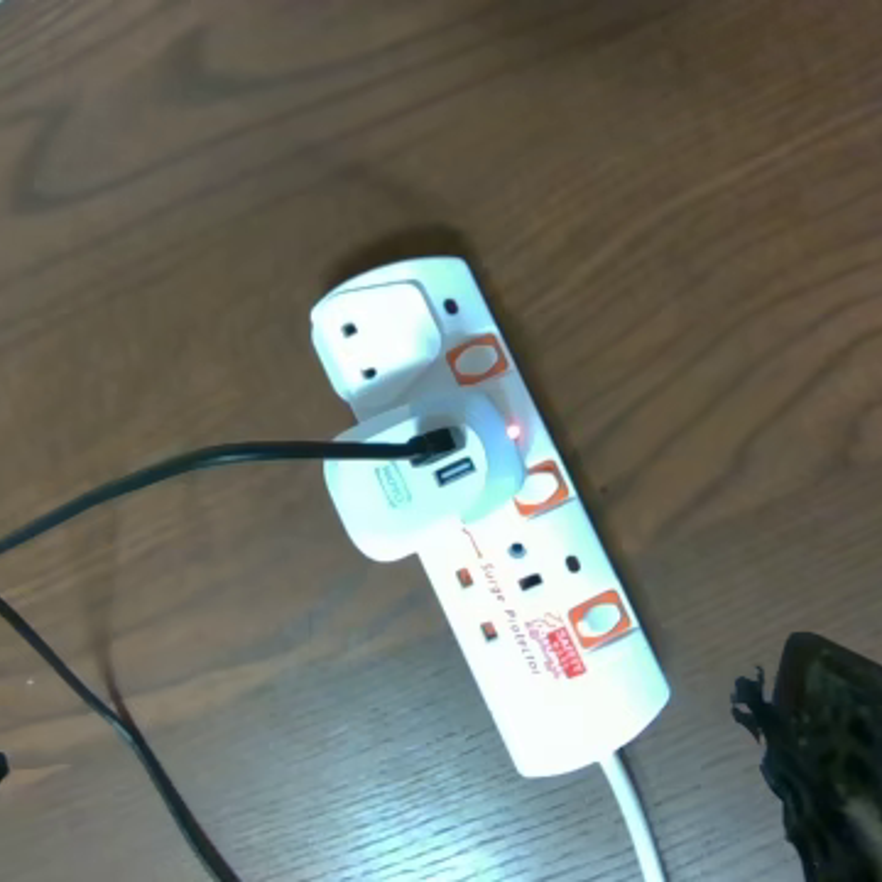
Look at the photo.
How far apart are the fingertips and the white adapter at (476, 510) (mm)? Roughly is fine. Tell me briefly.
Straight-line range from the fingertips to the white adapter at (476, 510): 190mm.
